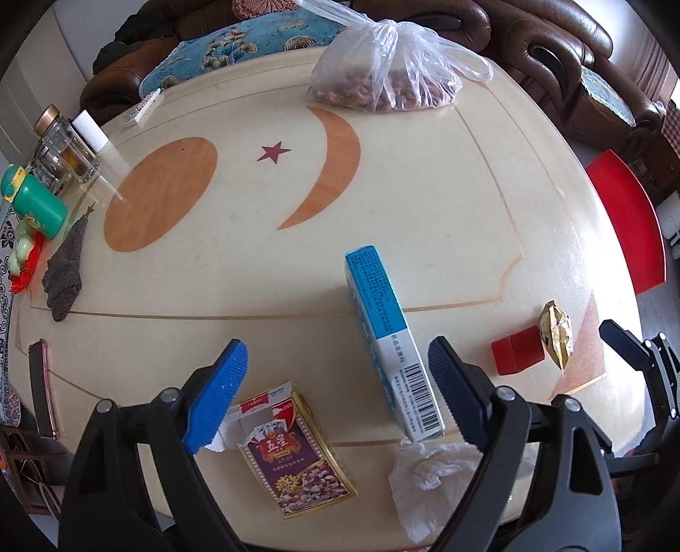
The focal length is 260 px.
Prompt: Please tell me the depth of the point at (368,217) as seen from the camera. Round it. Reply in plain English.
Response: The z-distance from the camera to the point at (368,217) is 23 cm.

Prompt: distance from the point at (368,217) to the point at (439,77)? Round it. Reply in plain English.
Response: The actual distance between the point at (368,217) and the point at (439,77) is close to 25 cm.

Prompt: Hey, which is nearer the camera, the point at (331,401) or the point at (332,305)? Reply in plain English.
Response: Between the point at (331,401) and the point at (332,305), the one closer to the camera is the point at (331,401).

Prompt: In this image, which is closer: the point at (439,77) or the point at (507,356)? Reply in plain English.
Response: Between the point at (439,77) and the point at (507,356), the one more in the foreground is the point at (507,356).

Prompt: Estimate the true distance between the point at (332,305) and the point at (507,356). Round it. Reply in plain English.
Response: The distance separating the point at (332,305) and the point at (507,356) is roughly 14 cm.

